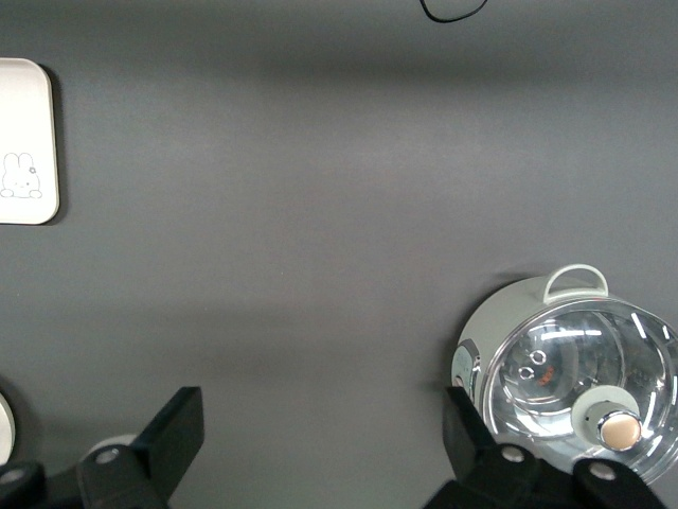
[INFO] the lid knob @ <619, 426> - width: 4.0 cm
